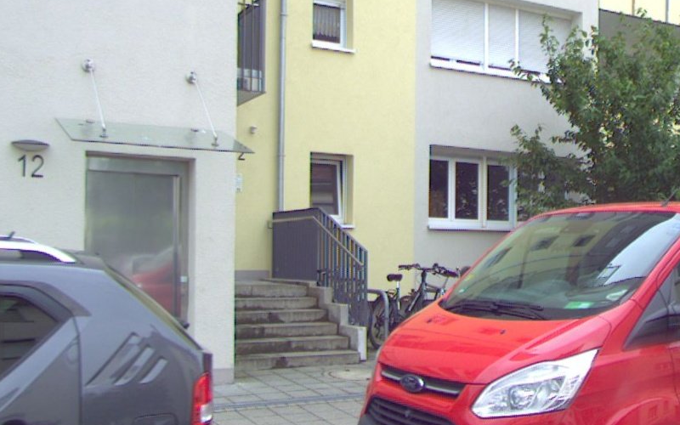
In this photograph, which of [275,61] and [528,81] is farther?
[528,81]

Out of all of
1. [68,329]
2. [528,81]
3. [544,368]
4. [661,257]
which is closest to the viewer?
[68,329]

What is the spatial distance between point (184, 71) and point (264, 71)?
15.7 ft

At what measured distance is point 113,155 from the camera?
8.54 m

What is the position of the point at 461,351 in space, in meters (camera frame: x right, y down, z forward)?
(0.64, 0.70, 4.34)

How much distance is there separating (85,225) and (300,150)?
18.0 ft

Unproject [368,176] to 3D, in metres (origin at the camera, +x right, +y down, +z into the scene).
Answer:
(0.50, -0.58, 14.11)

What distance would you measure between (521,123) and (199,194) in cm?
855

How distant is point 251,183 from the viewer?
13175 millimetres

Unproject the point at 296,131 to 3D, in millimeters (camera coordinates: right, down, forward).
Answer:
(-677, -1239, 13547)

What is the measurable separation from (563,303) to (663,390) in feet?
2.28

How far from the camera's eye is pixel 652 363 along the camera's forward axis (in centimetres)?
423

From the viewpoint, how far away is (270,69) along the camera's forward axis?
1335 centimetres

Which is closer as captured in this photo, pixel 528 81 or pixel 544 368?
pixel 544 368

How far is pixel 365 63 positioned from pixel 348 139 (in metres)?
1.29

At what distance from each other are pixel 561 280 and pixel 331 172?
31.4 ft

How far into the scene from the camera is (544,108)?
51.8 feet

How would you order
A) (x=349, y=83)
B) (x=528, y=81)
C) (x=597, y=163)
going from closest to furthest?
(x=597, y=163), (x=349, y=83), (x=528, y=81)

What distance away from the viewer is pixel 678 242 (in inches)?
180

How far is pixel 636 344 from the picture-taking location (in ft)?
13.8

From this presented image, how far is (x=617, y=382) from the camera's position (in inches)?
163

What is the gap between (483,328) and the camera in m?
4.46

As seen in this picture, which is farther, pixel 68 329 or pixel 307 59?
pixel 307 59
